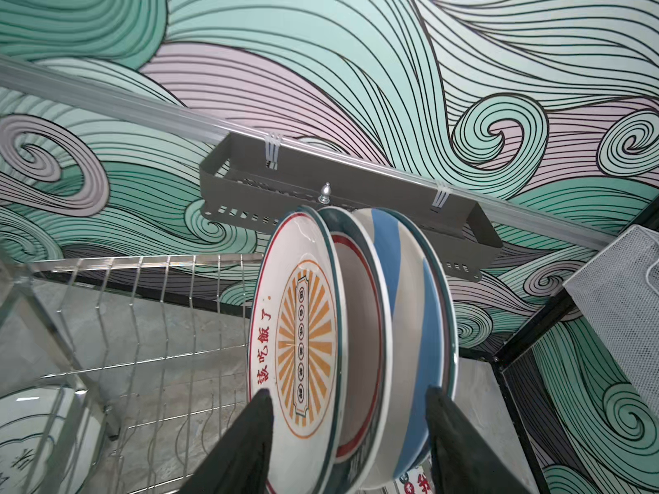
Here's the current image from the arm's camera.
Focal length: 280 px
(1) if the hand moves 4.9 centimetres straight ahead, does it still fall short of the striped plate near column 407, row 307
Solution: yes
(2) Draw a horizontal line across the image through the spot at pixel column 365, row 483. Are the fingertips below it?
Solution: no
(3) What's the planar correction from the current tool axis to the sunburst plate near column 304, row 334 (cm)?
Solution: 3.1 to the left, 6.9 down
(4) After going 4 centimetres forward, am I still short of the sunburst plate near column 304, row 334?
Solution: yes
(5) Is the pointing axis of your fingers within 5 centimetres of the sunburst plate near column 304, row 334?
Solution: no
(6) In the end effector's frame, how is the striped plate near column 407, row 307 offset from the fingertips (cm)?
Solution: 4.1 to the right, 3.0 down, 8.4 forward
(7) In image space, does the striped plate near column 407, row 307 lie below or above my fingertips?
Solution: above
